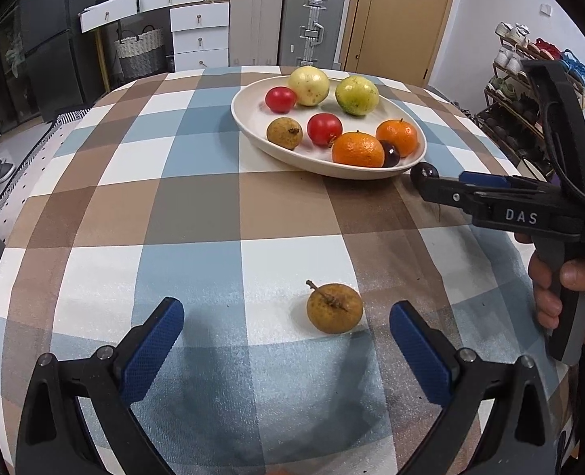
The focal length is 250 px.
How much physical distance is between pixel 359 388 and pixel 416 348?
61mm

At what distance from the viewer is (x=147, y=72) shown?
4.375ft

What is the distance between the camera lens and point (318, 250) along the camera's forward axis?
17.7cm

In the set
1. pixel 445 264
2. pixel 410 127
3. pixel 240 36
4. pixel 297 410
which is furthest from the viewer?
pixel 240 36

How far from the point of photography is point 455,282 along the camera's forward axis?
17.3cm

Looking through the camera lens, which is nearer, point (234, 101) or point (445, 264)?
point (445, 264)

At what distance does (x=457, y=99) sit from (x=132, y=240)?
118.71 inches

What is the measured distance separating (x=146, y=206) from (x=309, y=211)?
136 millimetres

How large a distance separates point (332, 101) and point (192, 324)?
33.2 cm

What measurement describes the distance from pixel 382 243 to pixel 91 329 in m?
0.223

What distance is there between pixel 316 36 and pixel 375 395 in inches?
72.06

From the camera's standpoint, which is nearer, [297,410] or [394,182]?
[297,410]

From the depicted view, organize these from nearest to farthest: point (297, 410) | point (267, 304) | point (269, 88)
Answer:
point (297, 410) → point (267, 304) → point (269, 88)

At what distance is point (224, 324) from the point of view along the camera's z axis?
0.138m

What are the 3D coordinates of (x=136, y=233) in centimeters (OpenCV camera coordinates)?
(-12.0, -0.2, 16.5)

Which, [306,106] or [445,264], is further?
[306,106]

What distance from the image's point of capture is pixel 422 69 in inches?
79.35

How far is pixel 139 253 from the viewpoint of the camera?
156mm

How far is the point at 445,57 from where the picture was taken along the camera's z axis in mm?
1894

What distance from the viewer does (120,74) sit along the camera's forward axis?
54.39 inches

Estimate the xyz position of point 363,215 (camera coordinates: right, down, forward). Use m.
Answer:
(0.060, -0.018, 0.202)

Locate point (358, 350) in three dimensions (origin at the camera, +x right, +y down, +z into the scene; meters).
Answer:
(0.040, 0.069, 0.137)

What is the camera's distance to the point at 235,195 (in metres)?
0.198
